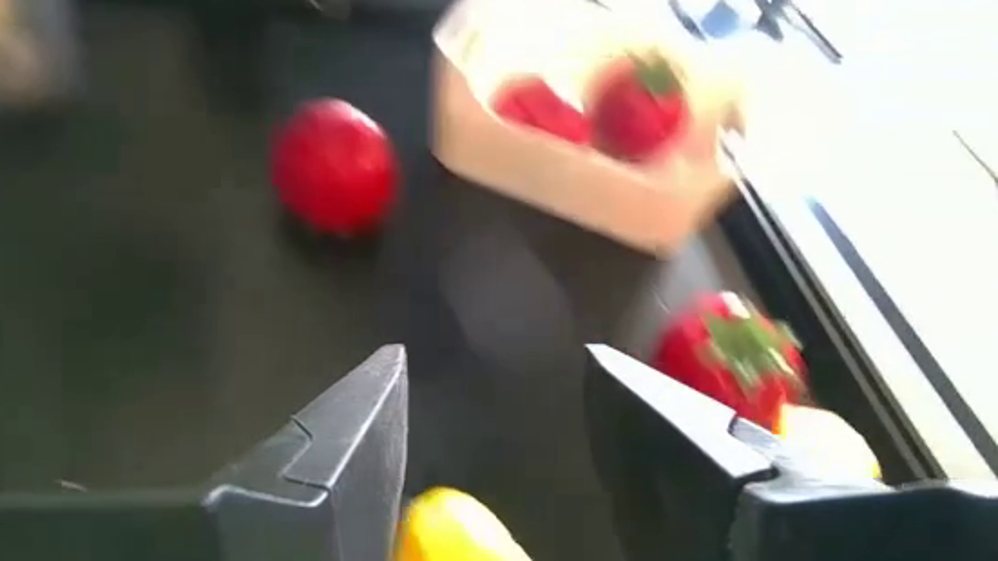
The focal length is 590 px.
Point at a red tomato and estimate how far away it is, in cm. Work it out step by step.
Location: (335, 165)
Endpoints: (288, 122), (384, 218)
Apparent size = √((384 − 288)² + (218 − 122)²) = 136 px
Real size ≈ 7.4 cm
Distance from the camera = focal length × real size ÷ apparent size = 590 × 7.4 ÷ 136 = 32.1 cm
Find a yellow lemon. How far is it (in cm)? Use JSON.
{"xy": [460, 556], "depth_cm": 21.2}
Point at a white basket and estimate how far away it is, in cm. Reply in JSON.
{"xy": [513, 31], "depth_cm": 43.3}
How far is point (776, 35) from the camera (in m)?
2.721
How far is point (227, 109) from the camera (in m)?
0.400
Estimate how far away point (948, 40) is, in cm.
303.4
